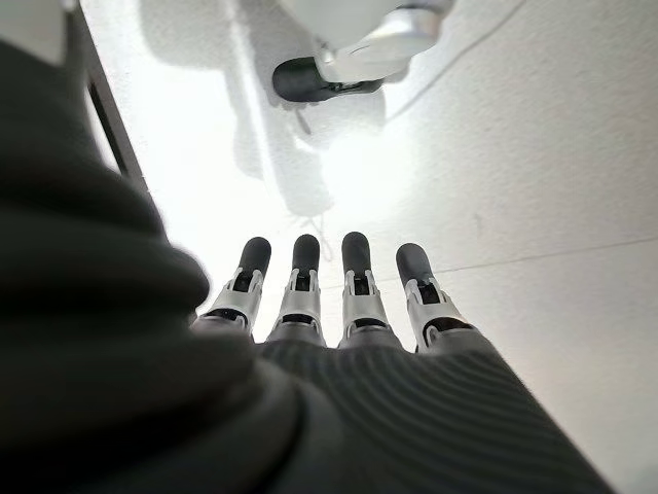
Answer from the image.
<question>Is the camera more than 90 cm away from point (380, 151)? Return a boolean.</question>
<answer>false</answer>
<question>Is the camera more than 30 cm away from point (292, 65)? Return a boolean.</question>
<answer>true</answer>
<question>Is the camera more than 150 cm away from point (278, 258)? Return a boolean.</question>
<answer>false</answer>
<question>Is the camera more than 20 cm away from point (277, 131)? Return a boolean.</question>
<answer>true</answer>
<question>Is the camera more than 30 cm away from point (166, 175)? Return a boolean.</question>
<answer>true</answer>
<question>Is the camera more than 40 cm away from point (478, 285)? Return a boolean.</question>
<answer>true</answer>
